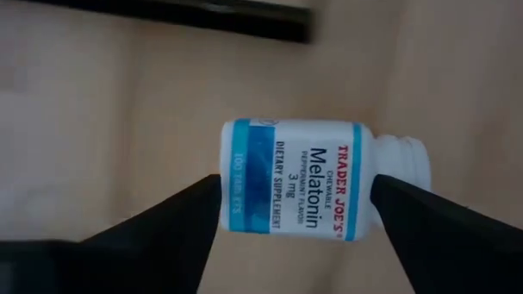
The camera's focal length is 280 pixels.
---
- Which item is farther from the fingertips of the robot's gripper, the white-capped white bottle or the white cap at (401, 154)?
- the white cap
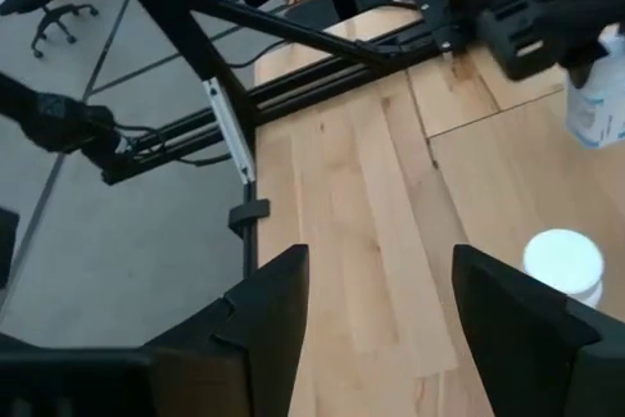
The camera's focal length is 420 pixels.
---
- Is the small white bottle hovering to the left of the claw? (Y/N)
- N
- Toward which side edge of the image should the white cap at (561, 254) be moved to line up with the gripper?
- left
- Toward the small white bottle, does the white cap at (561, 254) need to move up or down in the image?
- up
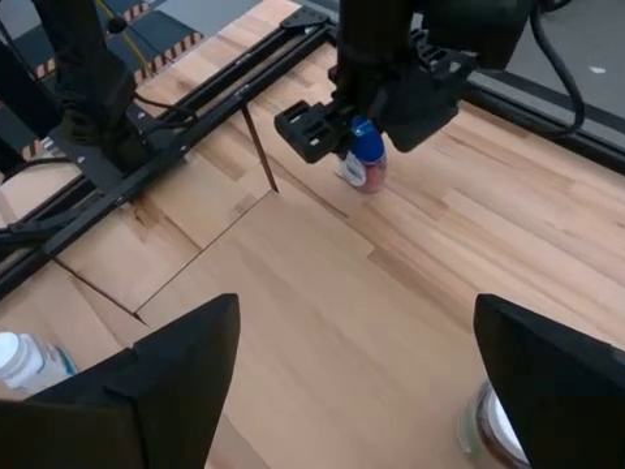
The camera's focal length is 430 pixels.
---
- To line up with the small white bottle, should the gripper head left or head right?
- left
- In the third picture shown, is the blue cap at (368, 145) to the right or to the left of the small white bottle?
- right
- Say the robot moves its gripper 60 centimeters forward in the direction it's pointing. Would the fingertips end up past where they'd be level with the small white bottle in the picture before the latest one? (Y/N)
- Y
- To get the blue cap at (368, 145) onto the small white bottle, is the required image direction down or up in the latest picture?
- down
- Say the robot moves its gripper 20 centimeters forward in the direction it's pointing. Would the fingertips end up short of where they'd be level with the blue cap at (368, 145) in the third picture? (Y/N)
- Y
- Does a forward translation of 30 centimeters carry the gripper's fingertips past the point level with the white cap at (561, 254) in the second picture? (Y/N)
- Y
